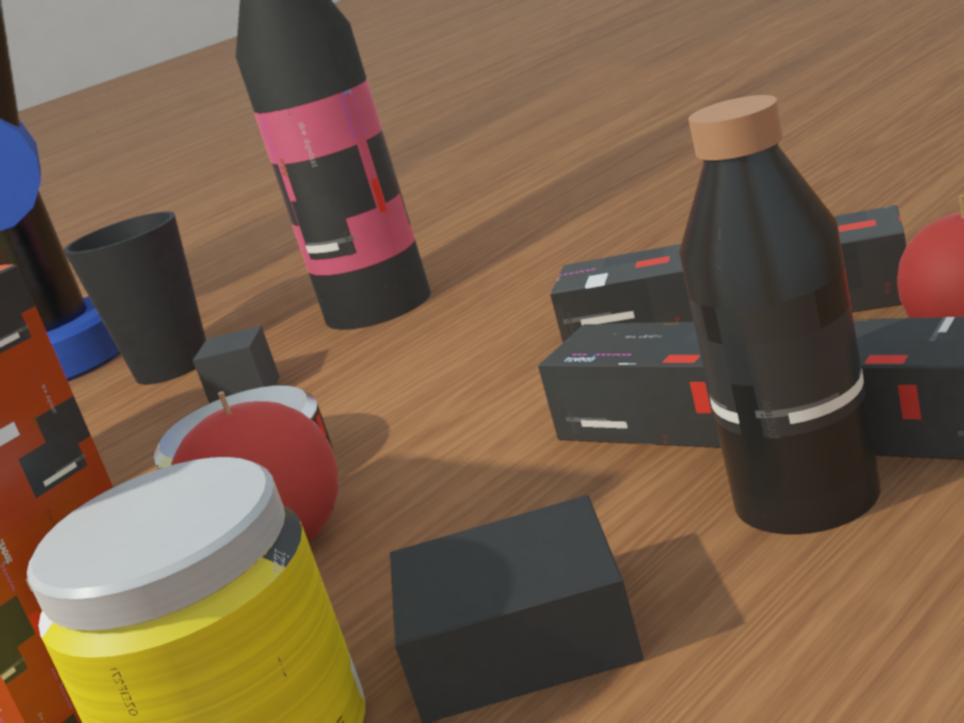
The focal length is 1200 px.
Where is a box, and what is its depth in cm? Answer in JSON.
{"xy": [509, 609], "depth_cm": 38.8}
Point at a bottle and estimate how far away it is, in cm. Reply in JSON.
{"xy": [775, 329], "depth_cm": 41.1}
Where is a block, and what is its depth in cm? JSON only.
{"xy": [235, 363], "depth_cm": 71.2}
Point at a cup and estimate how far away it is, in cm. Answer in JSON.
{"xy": [142, 294], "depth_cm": 77.7}
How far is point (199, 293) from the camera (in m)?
1.00
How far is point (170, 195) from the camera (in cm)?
146.3
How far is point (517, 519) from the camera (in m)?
0.44
